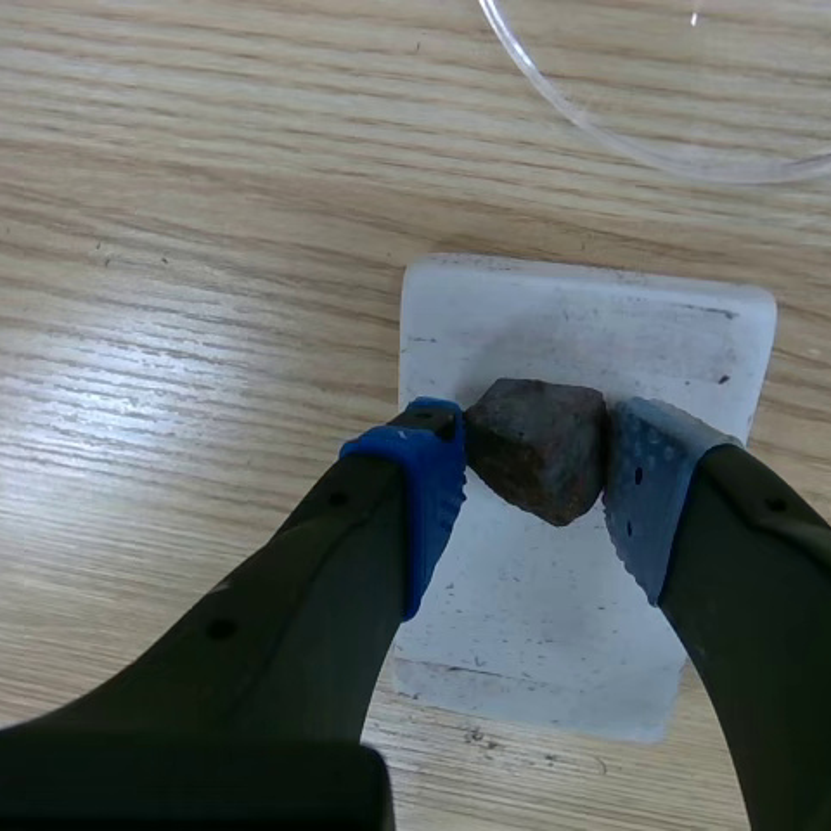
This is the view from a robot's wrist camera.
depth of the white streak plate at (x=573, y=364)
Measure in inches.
4.6 inches

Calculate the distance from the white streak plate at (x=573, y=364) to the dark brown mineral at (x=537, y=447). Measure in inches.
0.7 inches

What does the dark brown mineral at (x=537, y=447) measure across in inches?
1.1 inches

